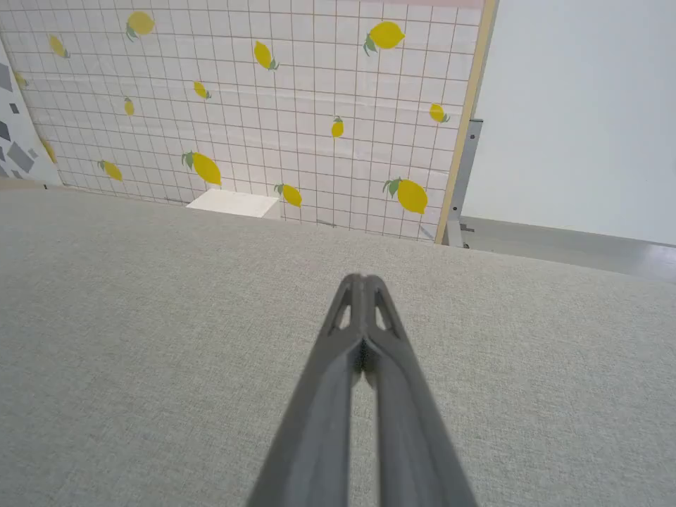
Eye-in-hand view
Does the gap between the lens and the spot at column 125, row 348 exceed 20 centimetres?
yes
Does the gap between the lens and the spot at column 46, row 149 exceed 70 centimetres?
yes
Does the gap between the lens and the spot at column 275, row 364 exceed 52 centimetres?
no
Does the gap between the lens and the spot at column 307, row 78 exceed 160 centimetres?
no
Does the gap between the lens and the spot at column 326, row 30 exceed 190 centimetres?
no
Does the gap between the lens and the spot at column 562, row 286 exceed 60 centimetres?
no
What depth does the camera see the spot at column 177, row 395 at in cm?
24.2 centimetres
